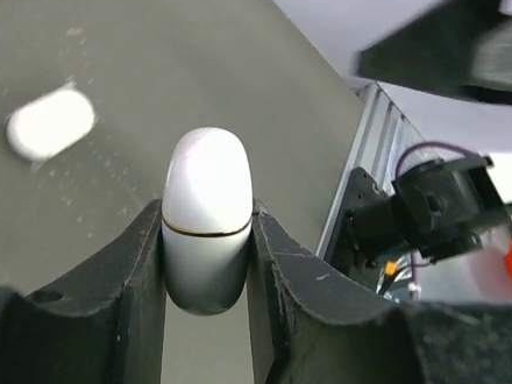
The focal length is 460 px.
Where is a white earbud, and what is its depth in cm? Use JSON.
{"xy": [206, 203], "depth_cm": 10.7}
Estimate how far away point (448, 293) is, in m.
0.58
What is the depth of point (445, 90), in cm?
24.6
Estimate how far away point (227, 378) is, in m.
0.34
